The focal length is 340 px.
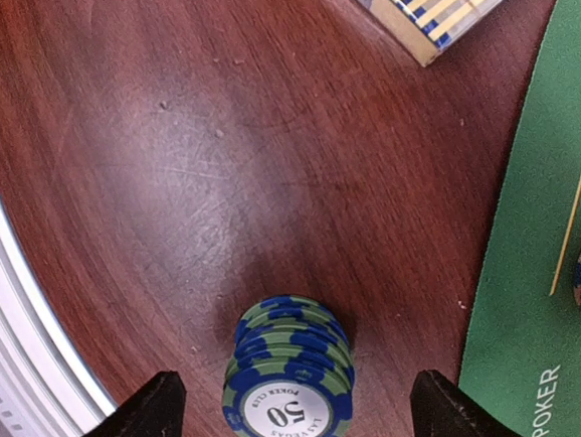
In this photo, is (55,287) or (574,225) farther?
(55,287)

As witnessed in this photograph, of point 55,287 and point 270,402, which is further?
point 55,287

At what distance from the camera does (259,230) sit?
0.114 metres

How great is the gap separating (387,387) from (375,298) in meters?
0.040

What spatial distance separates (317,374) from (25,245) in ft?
0.457

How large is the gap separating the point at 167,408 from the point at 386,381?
0.082 meters

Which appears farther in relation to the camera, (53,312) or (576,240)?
(53,312)

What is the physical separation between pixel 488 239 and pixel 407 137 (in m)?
0.046

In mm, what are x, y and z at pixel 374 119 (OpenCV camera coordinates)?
(27, -32, 104)

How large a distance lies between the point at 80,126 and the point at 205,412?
0.425ft

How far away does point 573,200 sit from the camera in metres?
0.099

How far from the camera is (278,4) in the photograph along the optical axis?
0.330ft

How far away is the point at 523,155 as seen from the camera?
99 mm

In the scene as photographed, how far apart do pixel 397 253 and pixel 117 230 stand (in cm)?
10.3

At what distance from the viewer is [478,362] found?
0.112 m

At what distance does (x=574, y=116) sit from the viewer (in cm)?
9.4

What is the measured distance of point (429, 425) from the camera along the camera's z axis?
0.076 meters

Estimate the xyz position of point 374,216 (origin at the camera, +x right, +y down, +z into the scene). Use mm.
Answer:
(27, 0, 109)

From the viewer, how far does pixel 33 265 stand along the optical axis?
12.7 centimetres

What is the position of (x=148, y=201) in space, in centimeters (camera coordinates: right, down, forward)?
(-5.1, -0.6, 11.6)

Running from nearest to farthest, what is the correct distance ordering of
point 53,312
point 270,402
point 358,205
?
1. point 270,402
2. point 358,205
3. point 53,312

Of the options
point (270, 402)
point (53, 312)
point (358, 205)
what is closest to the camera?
point (270, 402)

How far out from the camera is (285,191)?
11.1cm
